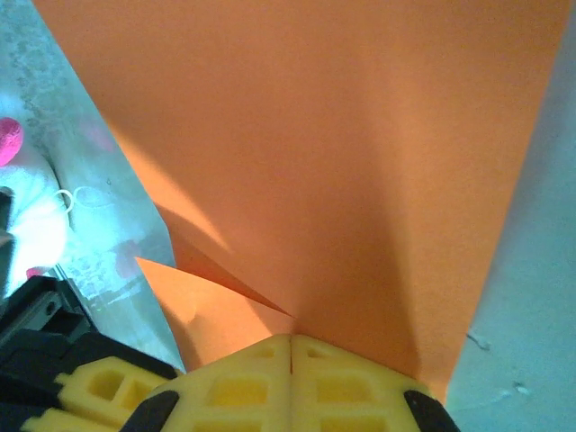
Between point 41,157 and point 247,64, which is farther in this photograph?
point 41,157

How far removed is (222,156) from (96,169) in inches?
5.78

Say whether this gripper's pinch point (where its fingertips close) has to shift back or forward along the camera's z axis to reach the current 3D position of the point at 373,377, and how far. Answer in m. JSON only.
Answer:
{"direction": "back", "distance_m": 0.025}

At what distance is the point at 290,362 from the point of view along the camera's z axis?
0.245 ft

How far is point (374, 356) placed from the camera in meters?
0.074

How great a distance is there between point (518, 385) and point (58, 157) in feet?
1.033

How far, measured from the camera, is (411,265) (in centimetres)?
6.0

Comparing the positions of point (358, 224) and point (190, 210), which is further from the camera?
point (190, 210)

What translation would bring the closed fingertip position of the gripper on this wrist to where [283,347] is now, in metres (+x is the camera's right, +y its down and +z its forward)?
(-0.002, -0.006, -0.012)

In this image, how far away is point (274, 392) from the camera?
6.3 cm

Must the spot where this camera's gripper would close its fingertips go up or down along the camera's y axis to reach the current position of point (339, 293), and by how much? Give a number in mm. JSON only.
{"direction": "up", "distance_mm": 19}

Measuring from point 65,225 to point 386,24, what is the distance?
305 millimetres

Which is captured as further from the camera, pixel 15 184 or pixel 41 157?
pixel 41 157

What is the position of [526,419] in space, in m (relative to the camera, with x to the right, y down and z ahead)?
(0.037, 0.031, 0.054)

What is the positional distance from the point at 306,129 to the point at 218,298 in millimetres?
68

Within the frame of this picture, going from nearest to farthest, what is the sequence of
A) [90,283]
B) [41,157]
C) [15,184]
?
[15,184] < [41,157] < [90,283]

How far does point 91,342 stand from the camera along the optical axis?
0.439ft

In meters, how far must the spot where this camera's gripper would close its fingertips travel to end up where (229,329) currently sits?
0.030

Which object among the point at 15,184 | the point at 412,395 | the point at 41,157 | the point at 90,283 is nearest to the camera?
the point at 412,395

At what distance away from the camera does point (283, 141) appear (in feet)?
0.243

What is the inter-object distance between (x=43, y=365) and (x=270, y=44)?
0.420 feet

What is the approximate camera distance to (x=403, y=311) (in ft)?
0.213

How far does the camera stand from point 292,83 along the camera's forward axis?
0.067 m

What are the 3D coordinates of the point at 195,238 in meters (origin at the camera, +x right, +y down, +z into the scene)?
(-0.030, 0.006, 0.113)

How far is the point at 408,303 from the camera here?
2.51 inches

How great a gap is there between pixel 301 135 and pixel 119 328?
0.262m

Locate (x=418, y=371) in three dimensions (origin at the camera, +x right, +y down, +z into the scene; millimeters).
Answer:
(25, 29, 67)
